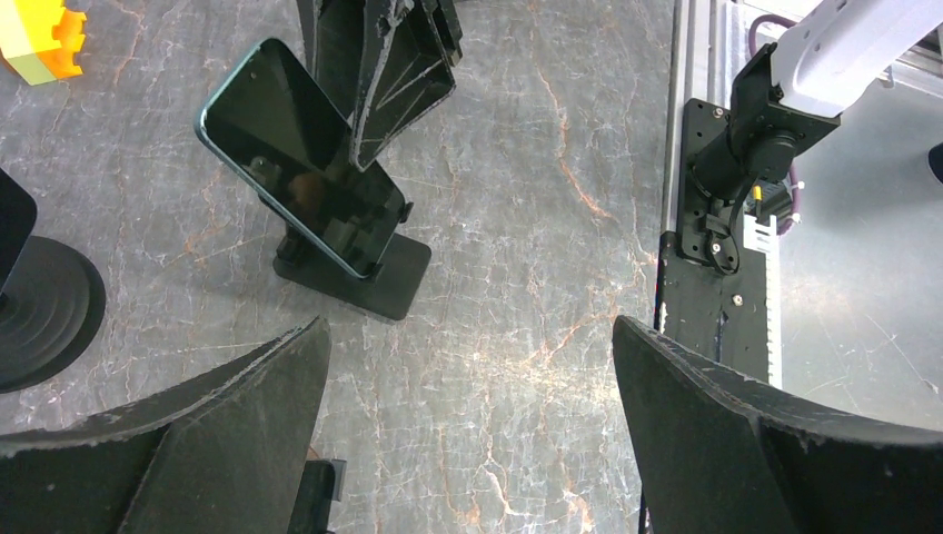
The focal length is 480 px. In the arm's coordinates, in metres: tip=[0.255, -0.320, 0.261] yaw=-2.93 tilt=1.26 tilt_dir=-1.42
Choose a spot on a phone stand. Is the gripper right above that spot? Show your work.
Phone stand: pixel (381, 294)
Where the gripper would land: (421, 406)
Offset right in the picture ~ -0.036 m
Offset up in the picture ~ 0.089 m
Picture right, in the arm's axes = (cos(yaw), sin(yaw)) = (cos(-2.93), sin(-2.93)) = (-0.978, -0.210)
Picture up, in the arm's axes = (-sin(yaw), cos(yaw)) = (0.210, -0.978)
Move = offset right * picture right + offset up * picture up = -0.036 * (-0.978, -0.210) + 0.089 * (0.210, -0.978) = (0.054, -0.079) m
Goal = tip + move = (0.255, -0.320) + (0.054, -0.079) = (0.309, -0.399) m
Distance to move = sqrt(0.054**2 + (-0.079)**2) = 0.096 m
Lined up (within 0.02 m)? 0.096 >= 0.02, so no
